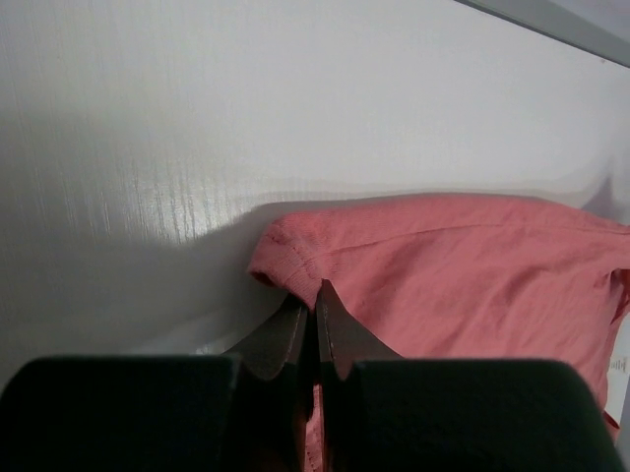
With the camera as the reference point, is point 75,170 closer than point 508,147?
Yes

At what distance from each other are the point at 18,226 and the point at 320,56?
0.367 ft

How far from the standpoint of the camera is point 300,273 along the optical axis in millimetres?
136

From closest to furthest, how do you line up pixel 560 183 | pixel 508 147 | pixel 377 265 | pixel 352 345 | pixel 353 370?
pixel 353 370 < pixel 352 345 < pixel 377 265 < pixel 508 147 < pixel 560 183

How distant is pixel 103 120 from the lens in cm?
10.4

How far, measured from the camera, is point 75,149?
0.101 meters

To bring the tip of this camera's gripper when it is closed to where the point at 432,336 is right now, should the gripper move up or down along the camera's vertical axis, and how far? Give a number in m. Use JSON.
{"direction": "down", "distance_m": 0.036}

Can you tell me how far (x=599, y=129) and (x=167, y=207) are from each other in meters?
0.396

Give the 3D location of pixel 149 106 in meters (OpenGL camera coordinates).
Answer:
(-0.048, 0.039, -0.110)

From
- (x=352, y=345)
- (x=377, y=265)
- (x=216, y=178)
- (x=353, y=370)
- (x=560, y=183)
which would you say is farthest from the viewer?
(x=560, y=183)

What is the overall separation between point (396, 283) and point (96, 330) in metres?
0.128

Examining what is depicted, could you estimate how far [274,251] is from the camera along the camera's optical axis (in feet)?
0.440

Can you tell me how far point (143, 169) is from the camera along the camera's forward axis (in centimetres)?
11.2

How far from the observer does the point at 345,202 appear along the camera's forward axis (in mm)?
165

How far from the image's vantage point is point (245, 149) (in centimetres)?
13.2

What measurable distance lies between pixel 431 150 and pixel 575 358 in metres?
0.359

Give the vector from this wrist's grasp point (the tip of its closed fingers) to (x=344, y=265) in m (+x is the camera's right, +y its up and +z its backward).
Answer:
(0.013, 0.007, -0.014)

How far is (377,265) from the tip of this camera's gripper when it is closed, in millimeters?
43

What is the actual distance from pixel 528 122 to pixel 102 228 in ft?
0.868

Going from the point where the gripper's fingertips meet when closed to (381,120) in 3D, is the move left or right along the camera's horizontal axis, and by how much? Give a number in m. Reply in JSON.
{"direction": "right", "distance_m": 0.030}

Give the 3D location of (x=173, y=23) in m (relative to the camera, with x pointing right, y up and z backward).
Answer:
(-0.041, 0.063, -0.111)

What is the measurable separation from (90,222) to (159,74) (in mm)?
47

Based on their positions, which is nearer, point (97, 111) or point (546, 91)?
point (97, 111)

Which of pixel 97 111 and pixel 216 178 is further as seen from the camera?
pixel 216 178

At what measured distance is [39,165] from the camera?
0.097 meters

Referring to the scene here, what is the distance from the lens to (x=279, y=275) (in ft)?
0.428

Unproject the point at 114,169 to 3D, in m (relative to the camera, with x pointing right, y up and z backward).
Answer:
(-0.057, 0.020, -0.108)
